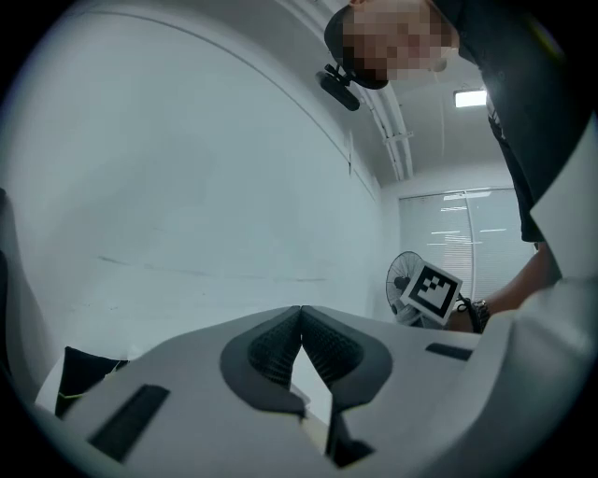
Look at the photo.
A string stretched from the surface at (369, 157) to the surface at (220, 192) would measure 2.055 meters.
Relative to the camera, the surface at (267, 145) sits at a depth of 0.550 meters.
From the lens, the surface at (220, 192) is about 0.419 meters away.
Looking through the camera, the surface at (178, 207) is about 0.330 meters away.
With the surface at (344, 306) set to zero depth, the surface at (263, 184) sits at -0.460 meters.
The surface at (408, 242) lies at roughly 1.628 meters from the camera.
